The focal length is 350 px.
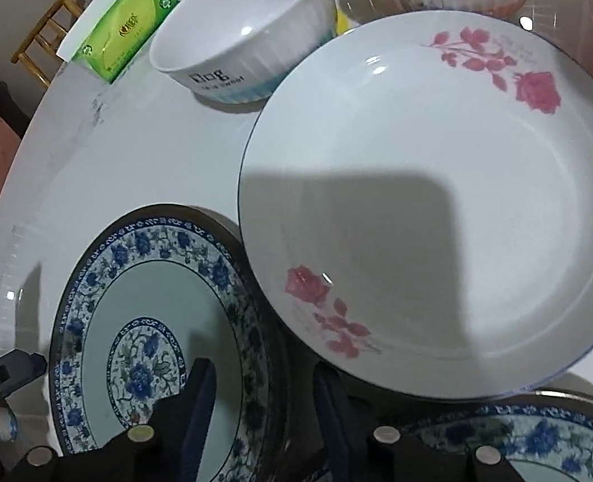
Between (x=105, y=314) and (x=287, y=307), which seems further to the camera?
(x=105, y=314)

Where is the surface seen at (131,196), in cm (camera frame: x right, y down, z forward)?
(-12.3, -3.5, 23.7)

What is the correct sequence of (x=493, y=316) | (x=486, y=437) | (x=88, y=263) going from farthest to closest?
1. (x=88, y=263)
2. (x=493, y=316)
3. (x=486, y=437)

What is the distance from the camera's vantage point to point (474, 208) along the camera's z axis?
133 mm

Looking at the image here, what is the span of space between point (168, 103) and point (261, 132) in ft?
0.493

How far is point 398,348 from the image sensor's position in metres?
0.117

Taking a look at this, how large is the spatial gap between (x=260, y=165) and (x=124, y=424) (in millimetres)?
170

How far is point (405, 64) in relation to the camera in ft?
0.503

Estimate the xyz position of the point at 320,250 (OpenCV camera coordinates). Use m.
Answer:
(0.010, 0.004, 0.148)

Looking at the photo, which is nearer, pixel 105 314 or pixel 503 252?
pixel 503 252

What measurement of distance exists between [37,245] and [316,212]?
1.084ft

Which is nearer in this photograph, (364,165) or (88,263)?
(364,165)

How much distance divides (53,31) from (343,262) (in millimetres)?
1597

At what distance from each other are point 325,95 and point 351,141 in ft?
0.086

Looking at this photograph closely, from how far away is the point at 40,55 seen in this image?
1144 mm

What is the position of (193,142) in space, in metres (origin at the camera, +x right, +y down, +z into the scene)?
(-0.069, -0.069, 0.223)

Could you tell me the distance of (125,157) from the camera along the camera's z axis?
260 millimetres

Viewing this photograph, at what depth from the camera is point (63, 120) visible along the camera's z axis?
0.389 metres

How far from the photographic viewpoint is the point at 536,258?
4.48 inches

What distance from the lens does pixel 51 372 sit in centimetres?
19.3

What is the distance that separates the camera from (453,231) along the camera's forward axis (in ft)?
0.439

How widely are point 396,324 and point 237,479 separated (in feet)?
0.312

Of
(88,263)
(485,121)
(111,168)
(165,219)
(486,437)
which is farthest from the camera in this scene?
(111,168)
